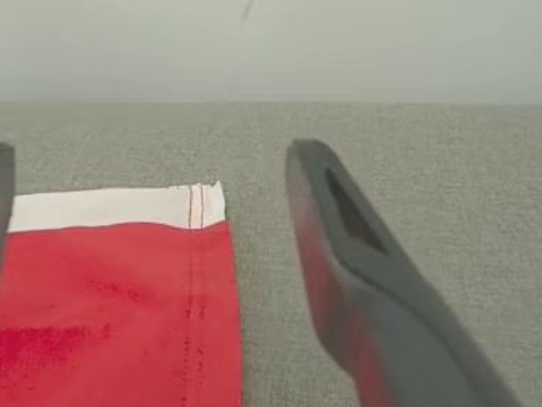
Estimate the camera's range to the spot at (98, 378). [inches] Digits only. 9.1
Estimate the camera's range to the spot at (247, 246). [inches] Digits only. 12.0
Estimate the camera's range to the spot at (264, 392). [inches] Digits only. 9.9
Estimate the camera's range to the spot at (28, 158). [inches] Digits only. 14.5
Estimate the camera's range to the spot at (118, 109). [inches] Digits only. 16.5
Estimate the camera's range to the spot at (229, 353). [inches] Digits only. 9.2
